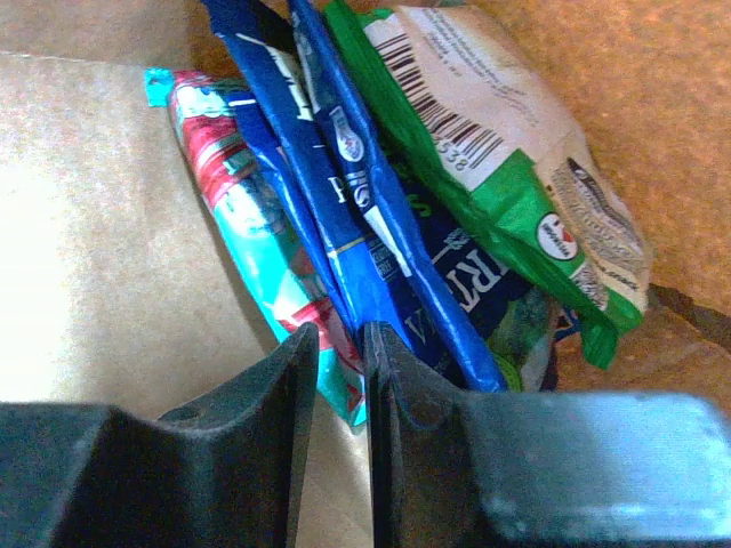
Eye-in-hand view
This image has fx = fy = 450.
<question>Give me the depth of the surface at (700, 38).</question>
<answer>14.7 cm</answer>
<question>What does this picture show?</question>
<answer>Several colourful snack-style packets stand close together in what looks like a cardboard box, with dark gripper fingers in front of them.</answer>
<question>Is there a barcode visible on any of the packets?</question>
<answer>Yes, one of the packets has a visible barcode.</answer>
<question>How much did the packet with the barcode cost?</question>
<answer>I can't tell its price from the photo.</answer>
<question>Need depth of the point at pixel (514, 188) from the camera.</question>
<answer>17.8 cm</answer>
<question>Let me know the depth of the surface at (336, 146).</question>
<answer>14.7 cm</answer>
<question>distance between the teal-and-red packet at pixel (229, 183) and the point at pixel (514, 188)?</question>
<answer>10.9 cm</answer>
